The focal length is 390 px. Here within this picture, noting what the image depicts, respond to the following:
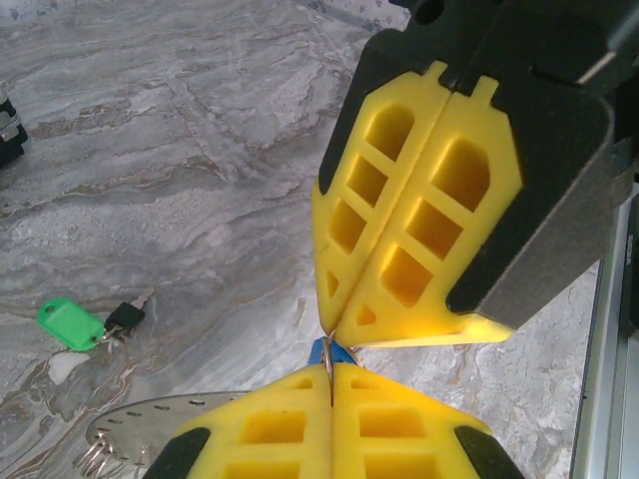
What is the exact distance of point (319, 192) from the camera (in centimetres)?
9.5

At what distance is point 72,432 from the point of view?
21.3cm

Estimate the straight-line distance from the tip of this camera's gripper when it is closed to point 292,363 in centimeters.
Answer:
17.1

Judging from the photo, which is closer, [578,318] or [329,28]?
[578,318]

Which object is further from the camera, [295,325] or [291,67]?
[291,67]

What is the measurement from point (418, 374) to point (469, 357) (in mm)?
42

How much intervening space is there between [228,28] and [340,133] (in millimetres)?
548

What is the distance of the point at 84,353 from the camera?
0.240 m

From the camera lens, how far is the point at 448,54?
7.0cm

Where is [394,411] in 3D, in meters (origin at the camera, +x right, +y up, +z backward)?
(0.013, -0.031, -0.071)

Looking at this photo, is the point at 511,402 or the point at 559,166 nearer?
the point at 559,166

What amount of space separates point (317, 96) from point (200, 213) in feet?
0.736

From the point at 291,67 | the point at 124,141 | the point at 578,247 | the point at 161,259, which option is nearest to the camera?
the point at 578,247

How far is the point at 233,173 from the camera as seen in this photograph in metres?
0.361

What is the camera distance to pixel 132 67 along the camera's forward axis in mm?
450

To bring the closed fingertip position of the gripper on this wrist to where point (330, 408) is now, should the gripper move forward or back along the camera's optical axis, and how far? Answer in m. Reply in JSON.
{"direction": "back", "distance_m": 0.023}

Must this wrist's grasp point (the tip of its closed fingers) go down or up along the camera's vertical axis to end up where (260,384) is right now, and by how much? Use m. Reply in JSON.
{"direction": "down", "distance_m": 0.056}

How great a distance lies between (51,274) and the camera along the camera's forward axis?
0.888 ft

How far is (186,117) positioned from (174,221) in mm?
144

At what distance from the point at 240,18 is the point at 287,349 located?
515 mm

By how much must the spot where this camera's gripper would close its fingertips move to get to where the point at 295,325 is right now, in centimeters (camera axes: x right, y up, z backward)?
(-2.2, -2.5, -18.0)

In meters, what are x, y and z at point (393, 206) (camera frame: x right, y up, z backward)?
(0.014, 0.007, -0.079)

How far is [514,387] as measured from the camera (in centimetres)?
26.6

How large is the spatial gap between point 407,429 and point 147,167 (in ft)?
1.132

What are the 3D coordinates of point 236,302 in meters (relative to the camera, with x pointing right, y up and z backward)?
(-0.063, -0.045, -0.278)

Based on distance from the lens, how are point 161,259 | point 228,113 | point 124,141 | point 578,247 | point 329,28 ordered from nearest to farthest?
point 578,247 < point 161,259 < point 124,141 < point 228,113 < point 329,28

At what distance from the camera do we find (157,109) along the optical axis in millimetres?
406
